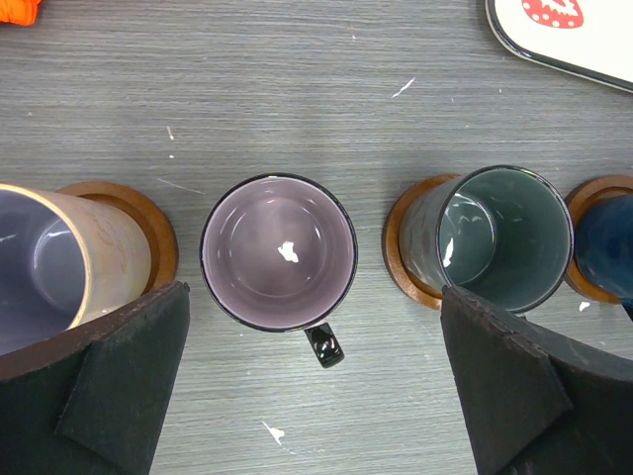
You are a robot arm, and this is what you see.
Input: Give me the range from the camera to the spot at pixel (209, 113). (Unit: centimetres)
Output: 32.6
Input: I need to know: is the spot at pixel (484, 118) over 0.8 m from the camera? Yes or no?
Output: no
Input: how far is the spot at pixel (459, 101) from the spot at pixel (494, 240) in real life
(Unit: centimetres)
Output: 11.8
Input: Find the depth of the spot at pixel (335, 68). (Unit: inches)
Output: 13.3
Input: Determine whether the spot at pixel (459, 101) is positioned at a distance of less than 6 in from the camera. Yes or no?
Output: no
